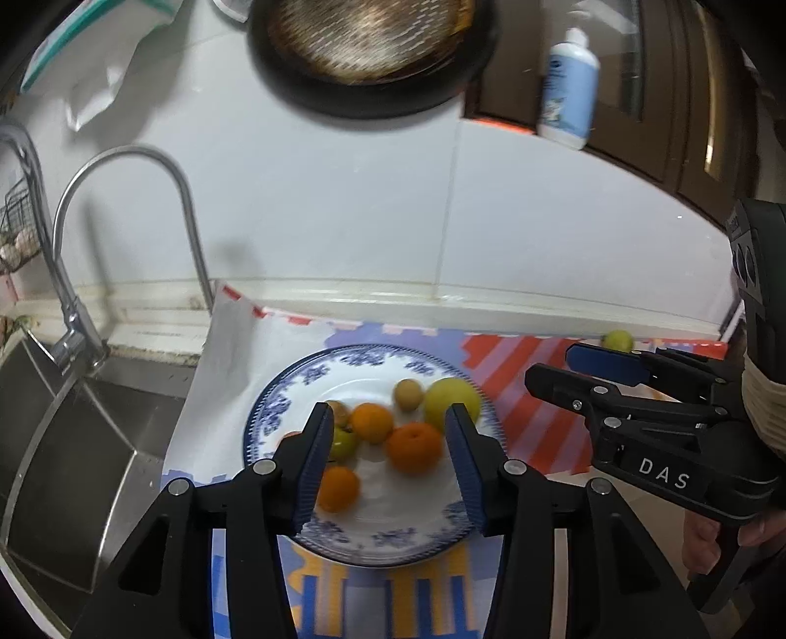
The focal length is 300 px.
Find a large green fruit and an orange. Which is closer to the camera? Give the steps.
Large green fruit: at (448, 391), depth ≈ 23.6 cm
Orange: at (413, 449), depth ≈ 20.4 cm
Depths: 20.4 < 23.6
Closer: orange
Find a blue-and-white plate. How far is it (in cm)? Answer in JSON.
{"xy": [402, 520], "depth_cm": 18.5}
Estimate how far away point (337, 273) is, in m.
0.331
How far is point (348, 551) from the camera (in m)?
0.159
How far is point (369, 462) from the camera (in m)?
0.225
